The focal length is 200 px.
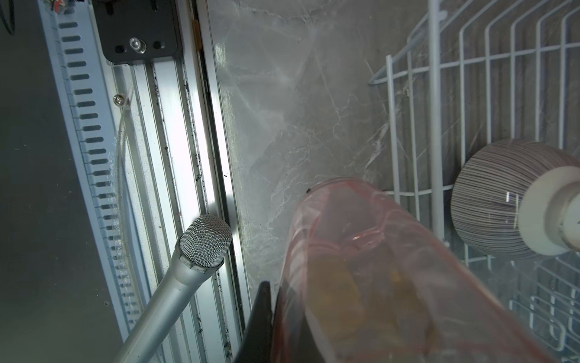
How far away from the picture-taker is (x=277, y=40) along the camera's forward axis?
202 mm

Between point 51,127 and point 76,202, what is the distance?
0.238 feet

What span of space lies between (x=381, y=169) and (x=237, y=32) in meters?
0.199

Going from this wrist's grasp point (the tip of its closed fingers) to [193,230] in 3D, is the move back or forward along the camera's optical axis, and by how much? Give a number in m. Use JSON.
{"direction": "forward", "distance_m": 0.093}

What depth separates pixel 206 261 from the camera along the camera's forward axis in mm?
184

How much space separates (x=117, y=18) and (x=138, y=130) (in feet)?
0.310

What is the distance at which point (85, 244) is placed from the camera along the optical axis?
0.218m

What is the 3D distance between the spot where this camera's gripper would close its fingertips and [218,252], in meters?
0.112

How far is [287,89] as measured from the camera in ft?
0.685

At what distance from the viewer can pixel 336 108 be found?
21.3cm

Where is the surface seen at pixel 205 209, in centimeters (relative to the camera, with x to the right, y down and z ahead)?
(-8.8, 3.6, 22.9)

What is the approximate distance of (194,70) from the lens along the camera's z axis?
205 millimetres

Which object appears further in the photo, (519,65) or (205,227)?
(519,65)

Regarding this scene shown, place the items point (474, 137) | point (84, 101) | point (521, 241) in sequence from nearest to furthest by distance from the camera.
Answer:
1. point (521, 241)
2. point (84, 101)
3. point (474, 137)

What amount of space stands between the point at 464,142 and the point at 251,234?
25.2cm

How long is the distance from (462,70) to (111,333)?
472 millimetres

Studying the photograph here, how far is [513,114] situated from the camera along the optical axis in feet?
0.729

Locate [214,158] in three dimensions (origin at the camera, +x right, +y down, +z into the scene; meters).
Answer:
(-0.074, -0.017, 0.218)

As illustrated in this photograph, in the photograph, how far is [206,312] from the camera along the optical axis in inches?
9.43

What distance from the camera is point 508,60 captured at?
21.5 cm

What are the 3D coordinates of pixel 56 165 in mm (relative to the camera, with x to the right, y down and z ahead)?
(-230, -10, 206)

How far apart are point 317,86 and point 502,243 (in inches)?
8.46

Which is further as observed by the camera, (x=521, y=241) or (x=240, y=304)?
(x=240, y=304)

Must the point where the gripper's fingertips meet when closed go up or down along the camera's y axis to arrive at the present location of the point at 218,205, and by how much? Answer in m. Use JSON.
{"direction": "up", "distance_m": 0.020}

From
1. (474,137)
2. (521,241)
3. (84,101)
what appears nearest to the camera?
(521,241)

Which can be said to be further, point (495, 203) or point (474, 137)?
point (474, 137)

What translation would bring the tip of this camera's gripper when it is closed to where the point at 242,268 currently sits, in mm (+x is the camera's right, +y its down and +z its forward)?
(-45, 49, 139)
